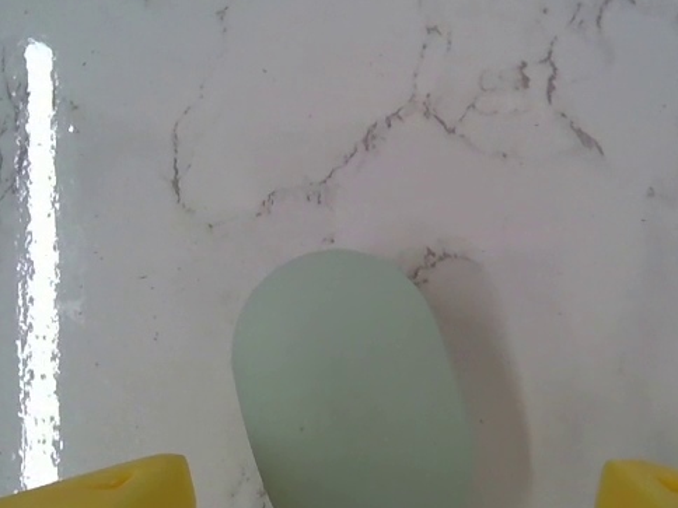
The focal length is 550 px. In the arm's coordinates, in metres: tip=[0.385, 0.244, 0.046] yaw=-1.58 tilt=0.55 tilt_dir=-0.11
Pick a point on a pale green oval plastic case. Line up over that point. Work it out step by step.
Pale green oval plastic case: at (350, 405)
Where the gripper would land: (398, 467)
Offset right in the picture: about -0.009 m
Offset up in the picture: about 0.011 m
Picture right, in the arm's axes = (cos(yaw), sin(yaw)) = (cos(-1.58), sin(-1.58)) = (-0.009, -1.000)
Picture up, in the arm's axes = (-sin(yaw), cos(yaw)) = (1.000, -0.009)
Move = offset right * picture right + offset up * picture up = -0.009 * (-0.009, -1.000) + 0.011 * (1.000, -0.009) = (0.011, 0.009) m
New position = tip + move = (0.385, 0.244) + (0.011, 0.009) = (0.396, 0.253) m
Distance to move = sqrt(0.011^2 + 0.009^2) = 0.014 m
Lined up before the move (within 0.02 m)? 0.014 < 0.02, so yes
